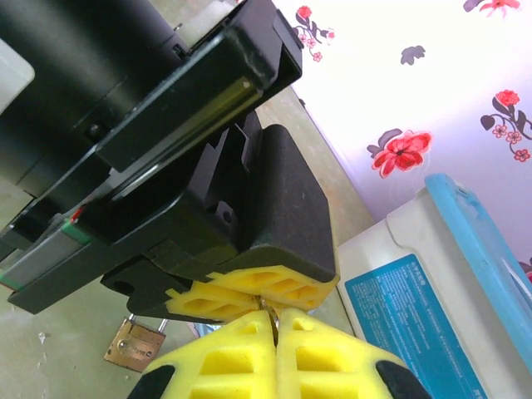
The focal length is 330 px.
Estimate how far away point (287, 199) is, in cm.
9.0
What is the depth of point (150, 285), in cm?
8.8
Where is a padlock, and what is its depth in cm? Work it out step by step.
Pixel: (137, 344)
Endpoints: (118, 331), (158, 350)
Apparent size = √((158 - 118)² + (350 - 331)²) = 44 px
Real size ≈ 2.9 cm
Depth = focal length × real size / apparent size = 330 × 2.9 / 44 = 21.8 cm
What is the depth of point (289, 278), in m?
0.094
